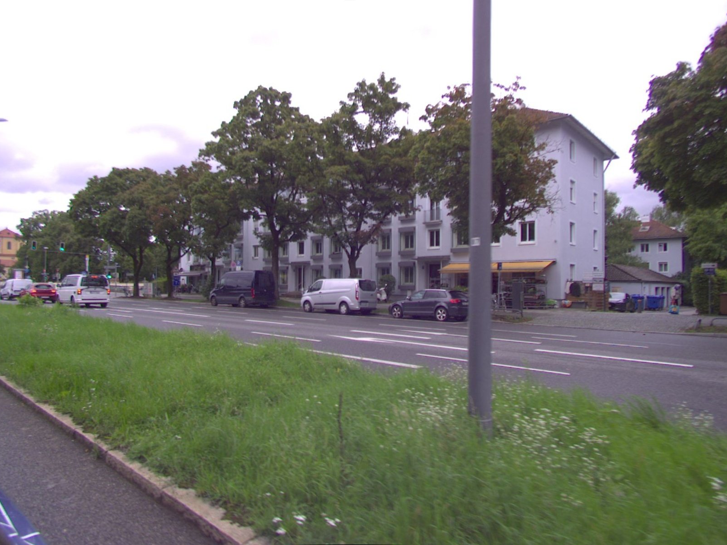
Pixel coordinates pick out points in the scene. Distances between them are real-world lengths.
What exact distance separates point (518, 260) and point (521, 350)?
69.3ft

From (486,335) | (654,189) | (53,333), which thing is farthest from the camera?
(654,189)

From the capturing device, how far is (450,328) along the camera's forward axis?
16672 millimetres

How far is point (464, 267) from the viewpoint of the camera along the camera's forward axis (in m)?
32.3

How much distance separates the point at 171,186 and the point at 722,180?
43549mm

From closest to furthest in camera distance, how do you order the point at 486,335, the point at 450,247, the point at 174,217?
the point at 486,335, the point at 450,247, the point at 174,217

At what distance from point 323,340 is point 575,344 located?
6.80 metres

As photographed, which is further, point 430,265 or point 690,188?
point 430,265

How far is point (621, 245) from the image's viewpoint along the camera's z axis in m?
60.0

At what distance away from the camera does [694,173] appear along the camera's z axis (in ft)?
54.7

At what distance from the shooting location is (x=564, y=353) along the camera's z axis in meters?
10.3

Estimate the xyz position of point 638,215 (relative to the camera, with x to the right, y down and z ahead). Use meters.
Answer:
(37.04, -7.56, 62.03)

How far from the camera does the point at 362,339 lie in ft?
40.3

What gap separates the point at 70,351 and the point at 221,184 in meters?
24.0

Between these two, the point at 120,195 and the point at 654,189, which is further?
the point at 120,195

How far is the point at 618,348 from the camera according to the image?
1125 centimetres

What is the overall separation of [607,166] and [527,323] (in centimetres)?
2211

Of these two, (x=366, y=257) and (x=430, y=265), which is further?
(x=366, y=257)

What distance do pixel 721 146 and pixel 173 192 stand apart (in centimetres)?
3966

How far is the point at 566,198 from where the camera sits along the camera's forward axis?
29.8 metres

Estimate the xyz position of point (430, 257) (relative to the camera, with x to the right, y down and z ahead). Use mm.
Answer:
(5158, -1087, 34916)

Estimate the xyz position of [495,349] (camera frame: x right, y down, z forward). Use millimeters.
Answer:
(3081, 1759, 10659)

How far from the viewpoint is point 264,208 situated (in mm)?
31871
